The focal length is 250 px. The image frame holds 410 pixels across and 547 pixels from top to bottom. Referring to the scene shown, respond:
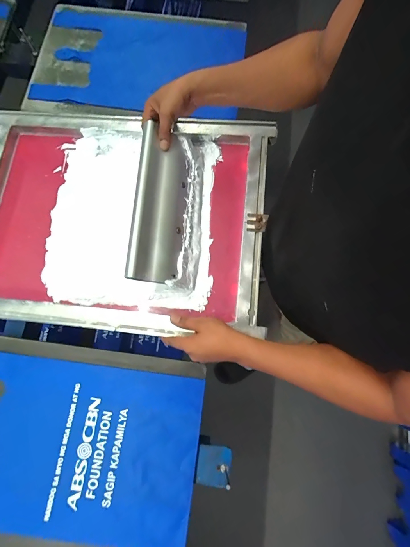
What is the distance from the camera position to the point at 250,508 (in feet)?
4.357

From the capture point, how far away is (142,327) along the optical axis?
47.6 cm

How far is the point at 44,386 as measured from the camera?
0.557 metres

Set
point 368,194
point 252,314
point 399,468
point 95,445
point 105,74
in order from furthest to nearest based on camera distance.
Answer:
point 399,468 > point 105,74 > point 95,445 > point 252,314 > point 368,194

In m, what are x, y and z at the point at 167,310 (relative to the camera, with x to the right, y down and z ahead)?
(-0.076, 0.074, 0.504)

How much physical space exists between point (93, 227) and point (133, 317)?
0.241 meters

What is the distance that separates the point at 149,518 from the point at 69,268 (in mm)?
526

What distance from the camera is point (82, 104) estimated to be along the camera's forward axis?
71.0cm

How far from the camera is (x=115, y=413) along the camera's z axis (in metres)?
0.544

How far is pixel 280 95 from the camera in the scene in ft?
1.445

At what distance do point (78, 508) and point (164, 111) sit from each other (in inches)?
30.64

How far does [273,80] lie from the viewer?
1.420ft

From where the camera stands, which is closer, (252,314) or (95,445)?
(252,314)

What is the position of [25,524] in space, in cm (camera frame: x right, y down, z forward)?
(-35.0, 48.8, 49.0)

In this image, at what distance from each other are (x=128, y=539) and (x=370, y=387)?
1.777 ft

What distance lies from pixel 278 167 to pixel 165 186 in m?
0.374

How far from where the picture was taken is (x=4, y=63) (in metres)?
0.725

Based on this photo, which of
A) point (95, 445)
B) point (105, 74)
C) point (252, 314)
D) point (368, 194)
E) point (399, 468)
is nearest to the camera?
point (368, 194)

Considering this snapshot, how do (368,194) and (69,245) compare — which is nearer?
(368,194)

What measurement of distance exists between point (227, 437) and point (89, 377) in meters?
1.152

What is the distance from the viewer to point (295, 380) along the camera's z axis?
0.376 metres

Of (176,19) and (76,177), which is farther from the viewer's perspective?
(176,19)

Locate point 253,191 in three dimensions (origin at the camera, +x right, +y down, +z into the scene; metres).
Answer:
(0.100, -0.169, 0.519)
